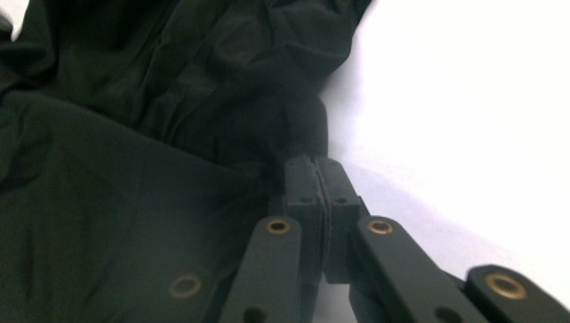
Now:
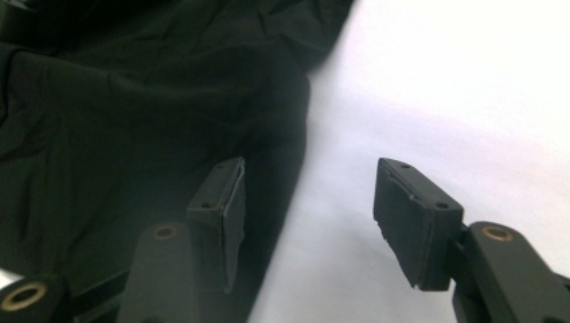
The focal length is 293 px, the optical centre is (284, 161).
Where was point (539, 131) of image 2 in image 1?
out of view
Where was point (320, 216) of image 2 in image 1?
hidden
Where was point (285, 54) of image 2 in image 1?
[291, 65]
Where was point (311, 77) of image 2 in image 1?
[320, 92]
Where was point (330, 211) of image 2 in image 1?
hidden
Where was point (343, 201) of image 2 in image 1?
hidden
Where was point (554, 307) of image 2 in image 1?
on the gripper
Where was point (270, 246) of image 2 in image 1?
hidden
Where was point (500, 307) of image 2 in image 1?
on the gripper
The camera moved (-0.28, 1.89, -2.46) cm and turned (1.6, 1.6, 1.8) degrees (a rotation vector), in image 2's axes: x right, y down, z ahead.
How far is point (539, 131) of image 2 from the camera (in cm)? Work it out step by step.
In image 1: out of view, so can't triangulate
Depth by eye ≈ 14.5 cm
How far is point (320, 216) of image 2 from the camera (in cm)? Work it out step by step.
In image 1: hidden, so can't triangulate
Depth by eye ≈ 13.6 cm
